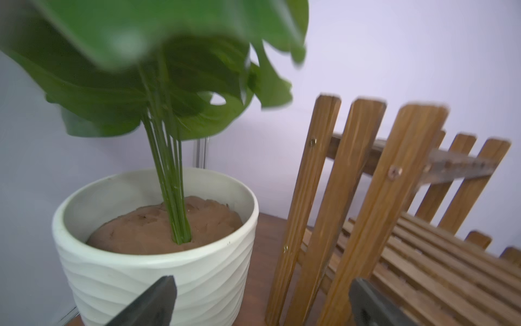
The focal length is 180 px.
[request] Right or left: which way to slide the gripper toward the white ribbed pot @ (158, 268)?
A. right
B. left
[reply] B. left
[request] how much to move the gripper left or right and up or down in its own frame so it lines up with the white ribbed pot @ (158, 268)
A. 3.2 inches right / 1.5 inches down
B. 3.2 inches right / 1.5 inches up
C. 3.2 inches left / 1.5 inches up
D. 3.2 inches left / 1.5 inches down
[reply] D. 3.2 inches left / 1.5 inches down
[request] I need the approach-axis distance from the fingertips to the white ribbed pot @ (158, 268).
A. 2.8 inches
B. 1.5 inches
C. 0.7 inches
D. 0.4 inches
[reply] B. 1.5 inches
